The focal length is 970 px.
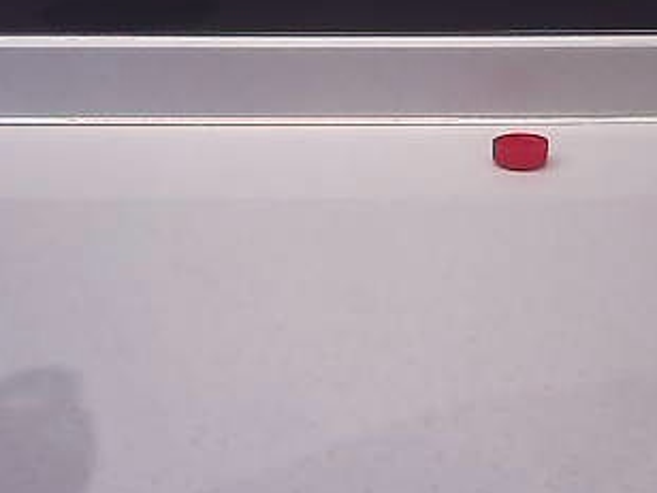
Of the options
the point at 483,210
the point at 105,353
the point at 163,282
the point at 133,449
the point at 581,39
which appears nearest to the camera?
the point at 133,449

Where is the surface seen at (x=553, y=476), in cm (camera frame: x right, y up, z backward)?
(7.2, -7.4, -30.4)

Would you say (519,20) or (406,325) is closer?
(406,325)

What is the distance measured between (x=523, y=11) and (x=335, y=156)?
0.558ft

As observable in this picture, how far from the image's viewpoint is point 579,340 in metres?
0.38

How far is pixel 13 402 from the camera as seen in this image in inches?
14.33

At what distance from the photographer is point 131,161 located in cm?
60.5

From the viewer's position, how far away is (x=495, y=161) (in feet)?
1.87

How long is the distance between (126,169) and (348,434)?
30.9cm

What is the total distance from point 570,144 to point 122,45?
0.982ft

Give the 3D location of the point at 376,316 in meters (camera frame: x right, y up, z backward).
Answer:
(0.020, -0.030, -0.407)

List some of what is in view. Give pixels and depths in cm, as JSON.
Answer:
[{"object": "small red cap", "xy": [521, 154], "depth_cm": 56.2}]

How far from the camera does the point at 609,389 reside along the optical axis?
0.35 meters

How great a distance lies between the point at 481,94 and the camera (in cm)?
64.1

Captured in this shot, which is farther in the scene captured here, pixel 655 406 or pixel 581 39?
pixel 581 39

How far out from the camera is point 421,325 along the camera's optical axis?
39.9 centimetres

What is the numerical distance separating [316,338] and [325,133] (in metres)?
0.27

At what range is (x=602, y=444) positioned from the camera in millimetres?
317
